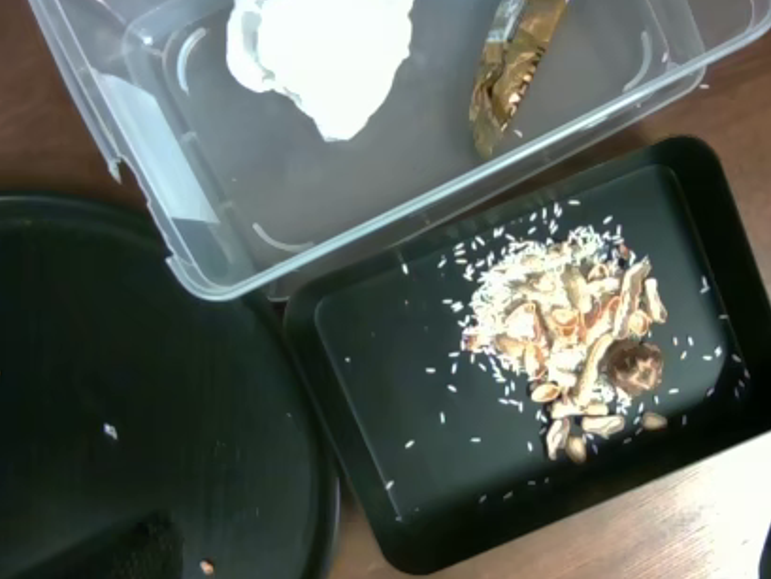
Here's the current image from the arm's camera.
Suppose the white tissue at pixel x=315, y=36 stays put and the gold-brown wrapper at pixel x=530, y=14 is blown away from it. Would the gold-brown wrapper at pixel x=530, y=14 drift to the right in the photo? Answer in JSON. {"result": "yes"}
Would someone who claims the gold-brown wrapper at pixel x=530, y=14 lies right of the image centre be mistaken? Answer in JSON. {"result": "no"}
